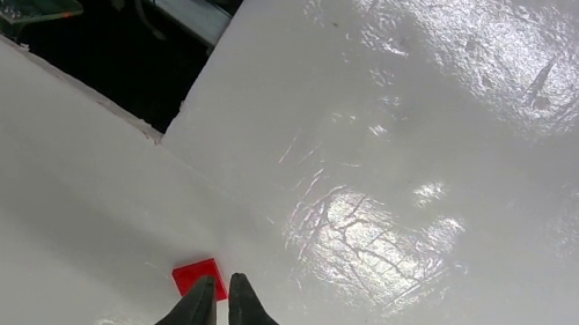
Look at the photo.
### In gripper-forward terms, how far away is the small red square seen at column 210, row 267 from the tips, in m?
0.015

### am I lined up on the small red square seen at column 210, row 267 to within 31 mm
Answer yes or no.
yes

